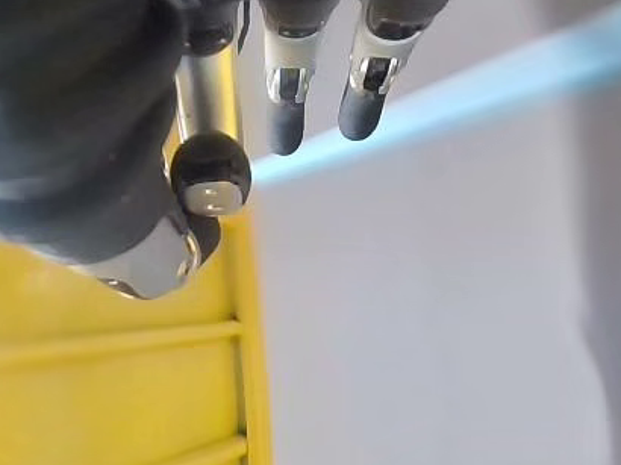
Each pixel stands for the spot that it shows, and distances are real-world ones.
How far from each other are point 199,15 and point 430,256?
456 millimetres

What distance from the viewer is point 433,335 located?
50.2cm

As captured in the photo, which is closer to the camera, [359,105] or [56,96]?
[56,96]

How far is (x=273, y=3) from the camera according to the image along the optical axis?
119 mm

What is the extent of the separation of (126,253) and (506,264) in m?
0.43

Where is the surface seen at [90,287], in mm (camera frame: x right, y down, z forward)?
(-76, 19, 151)

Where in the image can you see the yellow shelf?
(11, 415)

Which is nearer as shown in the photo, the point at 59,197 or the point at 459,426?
the point at 59,197

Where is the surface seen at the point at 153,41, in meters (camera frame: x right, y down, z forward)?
(-0.021, -0.026, 0.059)

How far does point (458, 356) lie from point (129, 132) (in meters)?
0.47

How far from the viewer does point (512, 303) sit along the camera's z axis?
0.45 m

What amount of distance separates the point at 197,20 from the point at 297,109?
0.290 feet

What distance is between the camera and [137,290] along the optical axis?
110mm

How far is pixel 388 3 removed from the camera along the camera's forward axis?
0.336 feet

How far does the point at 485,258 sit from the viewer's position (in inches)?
18.67

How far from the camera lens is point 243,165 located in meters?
0.13

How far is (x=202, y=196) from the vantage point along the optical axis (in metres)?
0.12

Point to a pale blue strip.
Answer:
(509,84)

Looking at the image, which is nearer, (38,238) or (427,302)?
(38,238)
